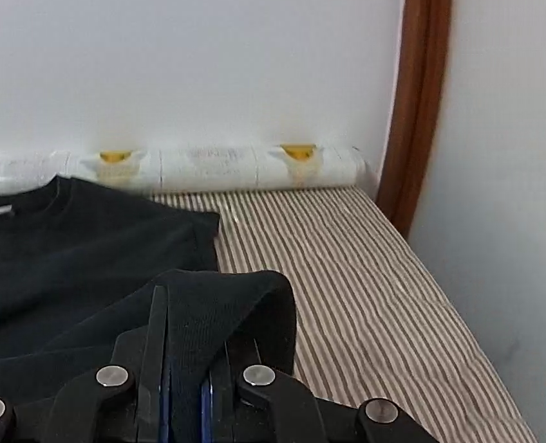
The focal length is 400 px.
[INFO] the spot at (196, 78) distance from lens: 486 mm
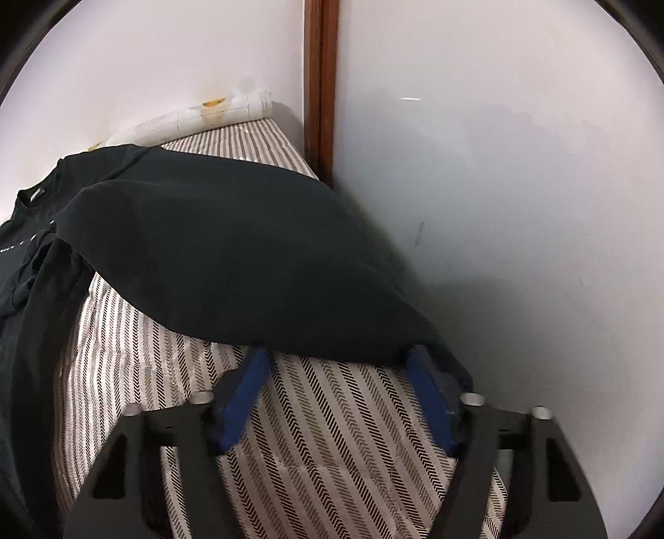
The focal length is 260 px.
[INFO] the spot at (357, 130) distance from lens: 372 mm
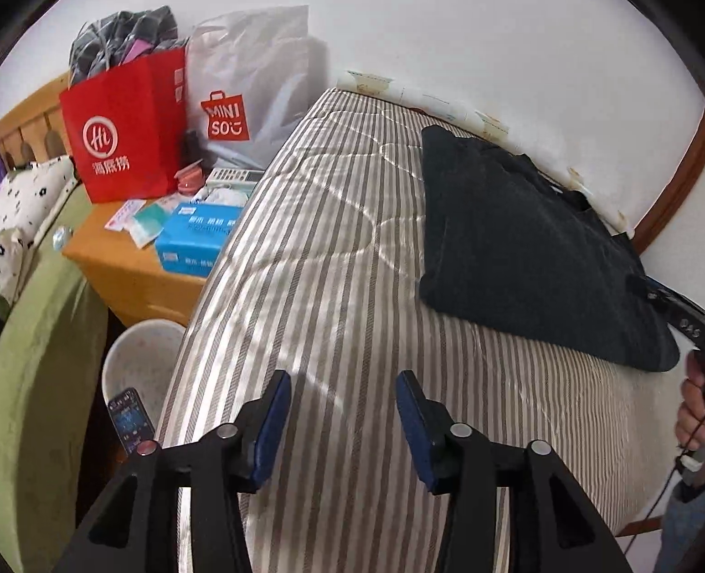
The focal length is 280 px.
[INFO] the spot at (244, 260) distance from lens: 165 mm
